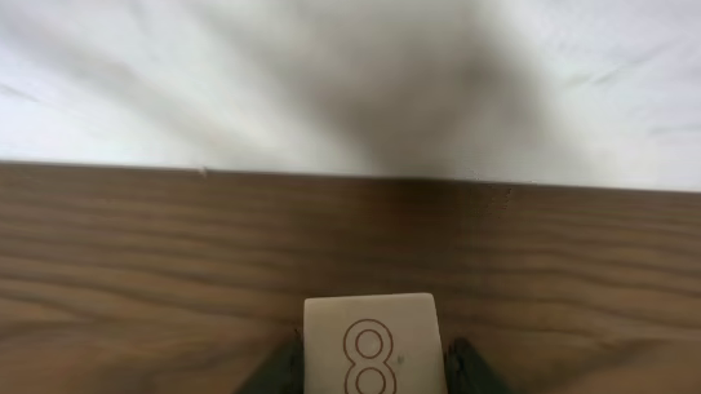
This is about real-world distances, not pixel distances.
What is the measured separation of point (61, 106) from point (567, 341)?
203mm

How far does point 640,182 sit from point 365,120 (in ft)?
0.406

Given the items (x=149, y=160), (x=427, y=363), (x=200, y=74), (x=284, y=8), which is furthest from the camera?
(x=149, y=160)

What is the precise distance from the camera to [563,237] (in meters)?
0.168

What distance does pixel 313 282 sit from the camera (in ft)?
0.529

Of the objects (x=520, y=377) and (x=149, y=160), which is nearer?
(x=520, y=377)

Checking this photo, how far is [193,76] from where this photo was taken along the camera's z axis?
138mm

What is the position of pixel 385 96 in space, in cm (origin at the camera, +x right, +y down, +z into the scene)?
(1.2, -3.3, 14.0)

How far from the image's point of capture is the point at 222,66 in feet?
0.437

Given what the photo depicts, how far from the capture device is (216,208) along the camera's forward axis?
17.8cm

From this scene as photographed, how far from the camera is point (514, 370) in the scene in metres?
0.144

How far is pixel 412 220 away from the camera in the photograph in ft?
0.567

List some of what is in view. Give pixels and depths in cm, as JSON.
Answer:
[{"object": "white wall", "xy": [151, 67], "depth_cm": 13.6}]

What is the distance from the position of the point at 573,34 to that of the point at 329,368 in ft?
0.352

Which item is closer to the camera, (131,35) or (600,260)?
(131,35)

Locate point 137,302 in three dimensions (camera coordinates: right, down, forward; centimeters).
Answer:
(-8.0, 4.0, 16.0)

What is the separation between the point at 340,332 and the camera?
91 mm
